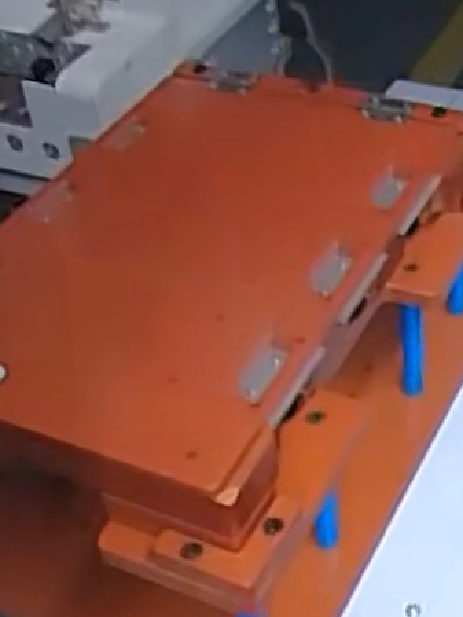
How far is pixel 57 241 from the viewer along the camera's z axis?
0.475 meters

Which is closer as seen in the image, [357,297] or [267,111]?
[357,297]

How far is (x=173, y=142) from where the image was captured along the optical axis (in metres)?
0.530

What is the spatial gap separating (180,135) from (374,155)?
0.337ft

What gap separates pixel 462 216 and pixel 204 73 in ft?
0.500

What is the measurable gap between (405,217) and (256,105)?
11.9 centimetres

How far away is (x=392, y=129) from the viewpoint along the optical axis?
0.492 m

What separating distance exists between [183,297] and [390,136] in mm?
128

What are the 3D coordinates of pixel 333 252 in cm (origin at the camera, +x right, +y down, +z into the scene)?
(4.2, -2.3, 44.4)

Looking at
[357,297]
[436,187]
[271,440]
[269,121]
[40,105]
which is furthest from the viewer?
[40,105]

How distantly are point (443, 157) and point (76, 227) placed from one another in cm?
16.5

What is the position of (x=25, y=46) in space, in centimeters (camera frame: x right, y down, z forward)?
(-11.3, -14.5, 60.6)

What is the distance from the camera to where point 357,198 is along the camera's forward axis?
46.8cm

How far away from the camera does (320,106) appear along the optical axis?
1.706 feet

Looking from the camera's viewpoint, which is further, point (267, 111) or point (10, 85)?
point (10, 85)

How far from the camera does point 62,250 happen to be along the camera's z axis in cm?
47.1

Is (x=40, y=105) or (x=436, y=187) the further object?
(x=40, y=105)

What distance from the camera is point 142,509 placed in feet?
1.259

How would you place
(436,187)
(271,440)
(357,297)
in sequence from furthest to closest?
(436,187) → (357,297) → (271,440)

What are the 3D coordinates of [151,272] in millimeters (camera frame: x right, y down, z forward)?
(-33, -15, 458)

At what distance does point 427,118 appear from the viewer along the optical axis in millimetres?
486

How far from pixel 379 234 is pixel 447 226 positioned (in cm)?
6.7

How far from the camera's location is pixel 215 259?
46.4 cm
